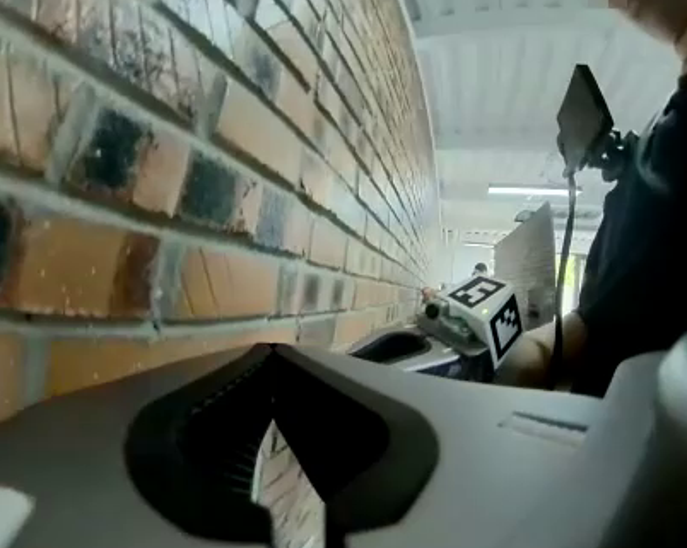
Operator: I'm trying to tell which is farther from the camera, pixel [441, 173] or pixel [387, 299].
Robot: pixel [441, 173]
Operator: I'm trying to tell which is farther from the camera, pixel [325, 277] or pixel [446, 219].
Robot: pixel [446, 219]
Operator: I'm trying to tell which is farther from the camera, pixel [452, 120] or pixel [270, 75].
Robot: pixel [452, 120]
